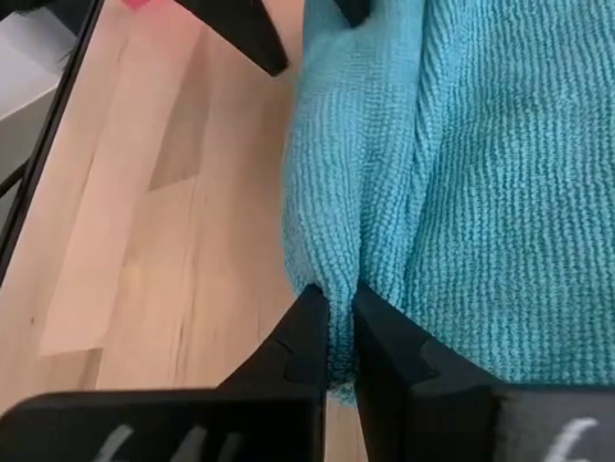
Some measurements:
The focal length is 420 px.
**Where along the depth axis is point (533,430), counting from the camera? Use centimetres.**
3.6 cm

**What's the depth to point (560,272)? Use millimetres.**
97 mm

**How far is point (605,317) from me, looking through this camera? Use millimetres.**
91 mm

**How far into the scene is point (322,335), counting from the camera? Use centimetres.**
7.7 cm

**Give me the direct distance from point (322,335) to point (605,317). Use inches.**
2.5 in

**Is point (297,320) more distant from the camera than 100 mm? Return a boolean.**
false

